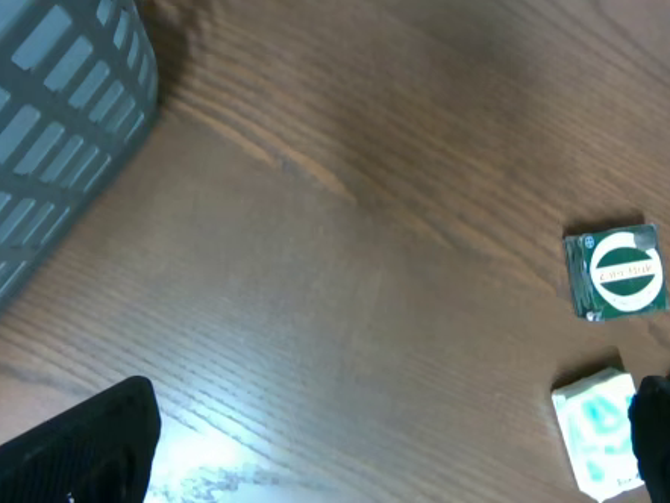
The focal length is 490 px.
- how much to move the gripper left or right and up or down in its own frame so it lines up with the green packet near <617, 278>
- The sideways and vertical offset from the gripper's axis to the green packet near <617, 278> is 16.1 centimeters right and 10.9 centimeters down.
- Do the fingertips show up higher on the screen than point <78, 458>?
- Yes.
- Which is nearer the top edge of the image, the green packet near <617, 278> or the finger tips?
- The green packet near <617, 278> is closer to the top edge than the finger tips.
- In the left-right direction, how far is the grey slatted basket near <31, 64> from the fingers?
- For the grey slatted basket near <31, 64>: 13.4 centimeters left.
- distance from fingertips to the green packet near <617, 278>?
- The fingertips are 29.8 centimeters from the green packet near <617, 278>.
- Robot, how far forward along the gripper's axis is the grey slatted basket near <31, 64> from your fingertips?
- Something like 12.0 centimeters.
